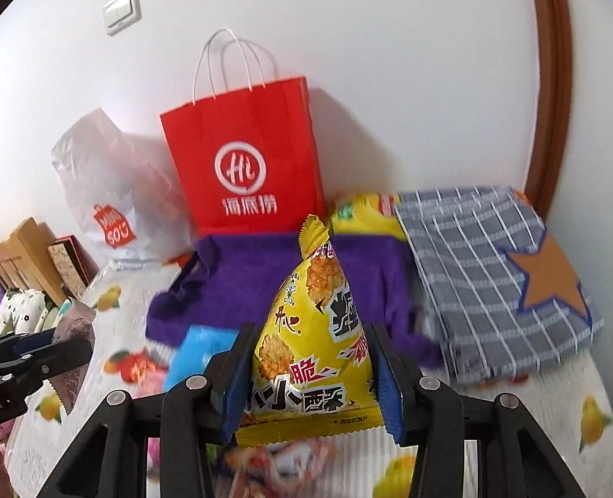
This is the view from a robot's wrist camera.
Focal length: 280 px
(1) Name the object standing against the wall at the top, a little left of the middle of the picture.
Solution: It is a red paper shopping bag with white handles and a white logo.
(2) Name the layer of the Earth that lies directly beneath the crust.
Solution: The mantle
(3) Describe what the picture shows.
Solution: A black robot gripper holds up a yellow snack packet in front of a surface with a fruit-print cover, where a red paper bag, a white plastic bag, purple cloth, a grey checked cloth and other packets sit against a white wall.
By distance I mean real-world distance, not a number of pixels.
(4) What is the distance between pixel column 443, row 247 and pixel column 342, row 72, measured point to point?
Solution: The distance is about 0.326 m.
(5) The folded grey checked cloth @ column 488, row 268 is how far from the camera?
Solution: Maybe 0.341 m.
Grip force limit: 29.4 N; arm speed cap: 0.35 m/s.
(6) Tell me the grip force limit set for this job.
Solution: The grip force limit is 29.4 N.
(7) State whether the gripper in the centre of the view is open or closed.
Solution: Closed around a packet
